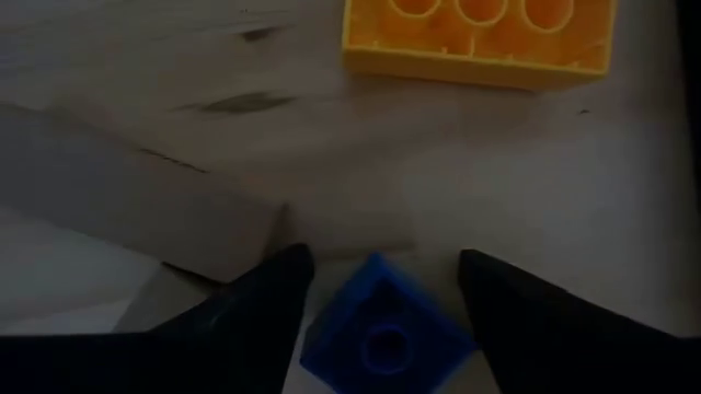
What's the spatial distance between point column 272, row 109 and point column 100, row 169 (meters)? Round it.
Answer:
0.05 meters.
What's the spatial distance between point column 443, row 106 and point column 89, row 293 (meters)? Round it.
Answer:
0.12 meters.
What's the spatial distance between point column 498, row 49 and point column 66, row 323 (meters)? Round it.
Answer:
0.15 meters.
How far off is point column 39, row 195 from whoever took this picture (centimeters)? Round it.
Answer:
9 centimeters.
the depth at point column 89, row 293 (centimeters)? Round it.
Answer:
11 centimeters.
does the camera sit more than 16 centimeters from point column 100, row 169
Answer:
No.
